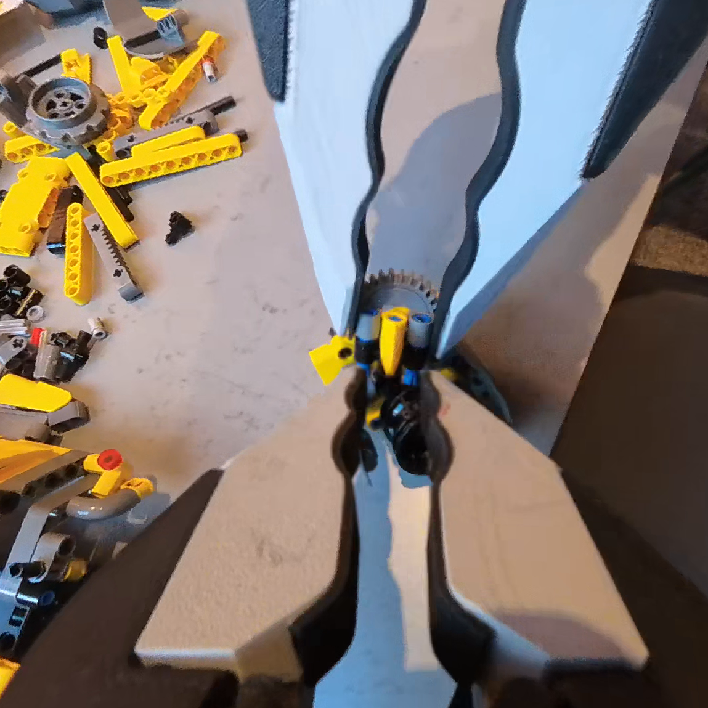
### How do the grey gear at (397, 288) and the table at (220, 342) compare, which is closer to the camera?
the grey gear

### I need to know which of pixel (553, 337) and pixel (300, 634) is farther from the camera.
pixel (553, 337)

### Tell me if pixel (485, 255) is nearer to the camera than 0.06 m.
no

